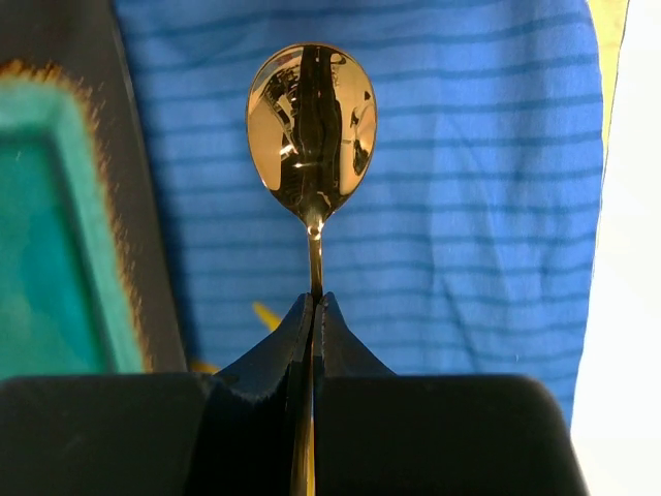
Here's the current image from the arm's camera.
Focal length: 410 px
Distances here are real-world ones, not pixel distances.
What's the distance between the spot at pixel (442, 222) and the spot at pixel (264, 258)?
7.1 centimetres
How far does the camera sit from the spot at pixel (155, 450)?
The spot at pixel (155, 450) sits about 3.0 centimetres away.
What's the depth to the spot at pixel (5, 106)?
14.8 centimetres from the camera.
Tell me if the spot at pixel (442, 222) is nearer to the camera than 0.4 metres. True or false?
True.
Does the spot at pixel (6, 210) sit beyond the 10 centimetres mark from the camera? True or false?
True.
